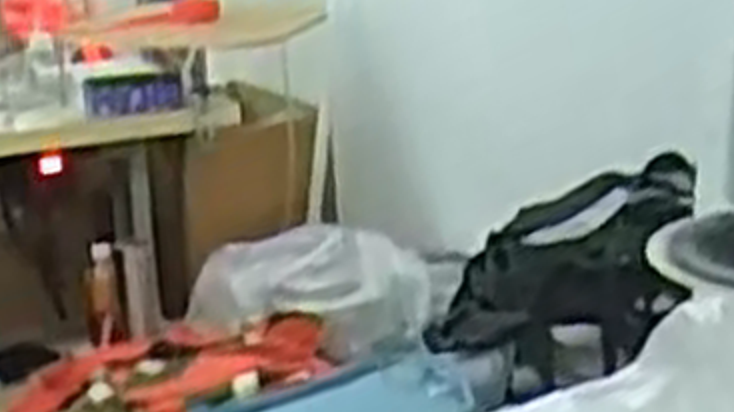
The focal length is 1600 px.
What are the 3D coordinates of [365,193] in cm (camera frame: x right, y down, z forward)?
(-0.3, -2.4, 293.7)

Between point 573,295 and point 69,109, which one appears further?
point 69,109

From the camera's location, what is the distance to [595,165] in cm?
228.3

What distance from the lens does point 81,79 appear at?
2.940m

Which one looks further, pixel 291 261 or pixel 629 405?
pixel 291 261

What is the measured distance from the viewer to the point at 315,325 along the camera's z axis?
2.364 m

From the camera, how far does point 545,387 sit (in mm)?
1885

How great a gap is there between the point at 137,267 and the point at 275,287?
35.0cm

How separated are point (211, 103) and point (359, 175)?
0.989 feet

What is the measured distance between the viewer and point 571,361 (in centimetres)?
191.1

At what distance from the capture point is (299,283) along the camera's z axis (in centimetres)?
250.2

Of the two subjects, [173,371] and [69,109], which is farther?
[69,109]

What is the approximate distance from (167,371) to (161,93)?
0.864 m

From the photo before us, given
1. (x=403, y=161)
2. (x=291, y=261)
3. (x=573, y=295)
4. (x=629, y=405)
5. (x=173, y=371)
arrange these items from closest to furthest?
(x=629, y=405), (x=573, y=295), (x=173, y=371), (x=291, y=261), (x=403, y=161)

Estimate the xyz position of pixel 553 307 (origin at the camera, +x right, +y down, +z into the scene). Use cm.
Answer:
(23.0, 12.5, 196.8)

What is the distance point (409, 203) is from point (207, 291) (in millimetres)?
432

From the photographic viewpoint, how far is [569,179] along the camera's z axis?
2349 mm

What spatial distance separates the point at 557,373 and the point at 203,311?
836 millimetres

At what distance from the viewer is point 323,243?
250.8 centimetres

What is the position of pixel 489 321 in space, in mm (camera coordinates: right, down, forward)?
(154, 145, 2015)

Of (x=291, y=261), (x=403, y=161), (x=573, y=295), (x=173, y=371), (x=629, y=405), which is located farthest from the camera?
(x=403, y=161)

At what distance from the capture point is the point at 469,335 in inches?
80.58

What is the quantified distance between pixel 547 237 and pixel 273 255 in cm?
61.5
